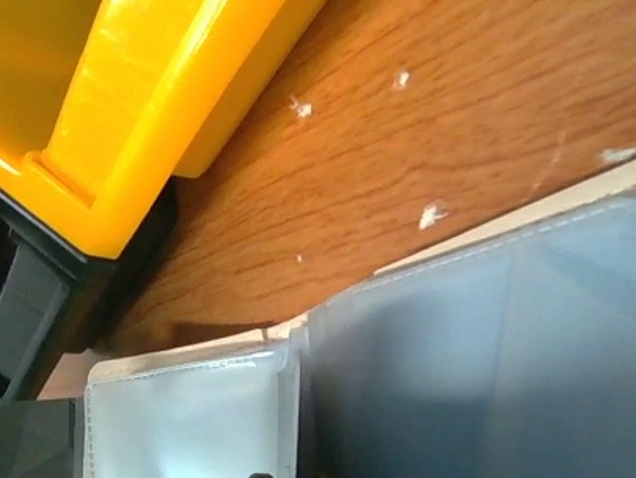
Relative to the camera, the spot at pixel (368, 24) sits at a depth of 12.6 cm.
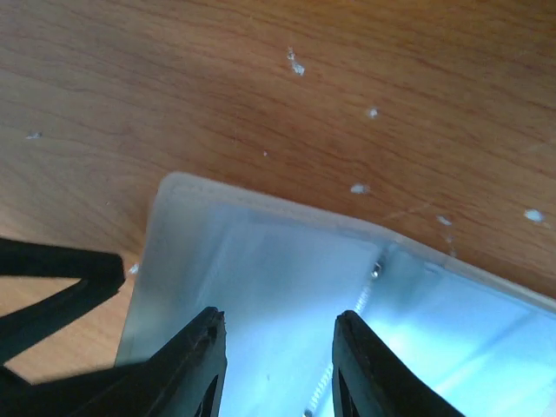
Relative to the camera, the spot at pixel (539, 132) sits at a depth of 10.7 cm.
